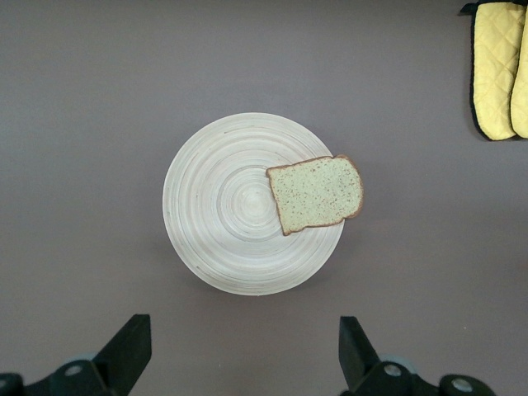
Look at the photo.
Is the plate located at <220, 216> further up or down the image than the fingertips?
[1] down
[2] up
2
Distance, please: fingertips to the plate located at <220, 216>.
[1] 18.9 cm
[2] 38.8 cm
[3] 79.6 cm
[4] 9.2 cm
2
